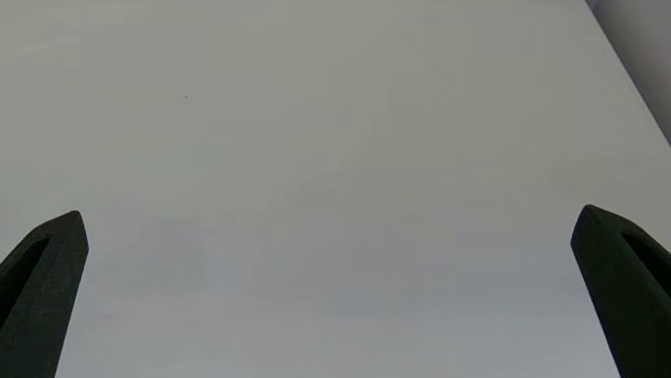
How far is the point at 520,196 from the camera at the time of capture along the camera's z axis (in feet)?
1.51

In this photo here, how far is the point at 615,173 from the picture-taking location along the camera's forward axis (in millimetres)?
490

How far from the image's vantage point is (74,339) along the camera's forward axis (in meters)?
0.33

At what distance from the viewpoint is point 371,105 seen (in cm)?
53.6

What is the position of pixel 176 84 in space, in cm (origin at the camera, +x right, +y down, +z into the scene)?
(-13.7, -8.8, 54.0)

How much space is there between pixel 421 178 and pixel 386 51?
183 mm

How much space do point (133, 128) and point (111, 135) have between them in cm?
1.8

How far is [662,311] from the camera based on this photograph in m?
0.10

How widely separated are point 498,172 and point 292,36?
24.9 cm

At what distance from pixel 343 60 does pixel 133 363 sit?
0.35 metres

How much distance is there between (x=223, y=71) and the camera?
561mm

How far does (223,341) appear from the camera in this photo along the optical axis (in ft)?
1.12

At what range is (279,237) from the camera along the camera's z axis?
0.41 metres

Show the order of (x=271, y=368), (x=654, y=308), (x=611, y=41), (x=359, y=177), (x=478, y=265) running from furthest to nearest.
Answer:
(x=611, y=41) > (x=359, y=177) > (x=478, y=265) > (x=271, y=368) > (x=654, y=308)

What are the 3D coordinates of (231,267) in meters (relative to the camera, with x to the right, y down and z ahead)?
(-0.065, 0.049, 0.386)

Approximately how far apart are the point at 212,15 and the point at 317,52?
0.12 metres

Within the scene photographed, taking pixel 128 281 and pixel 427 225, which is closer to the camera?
pixel 128 281

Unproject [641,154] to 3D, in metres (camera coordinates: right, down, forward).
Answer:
(0.230, -0.025, 0.512)

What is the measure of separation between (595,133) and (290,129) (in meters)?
0.24

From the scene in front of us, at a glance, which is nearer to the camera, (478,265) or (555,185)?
(478,265)

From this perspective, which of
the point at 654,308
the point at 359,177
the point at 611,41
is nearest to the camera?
the point at 654,308

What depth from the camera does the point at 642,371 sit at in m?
0.10

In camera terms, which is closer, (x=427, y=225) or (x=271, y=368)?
(x=271, y=368)
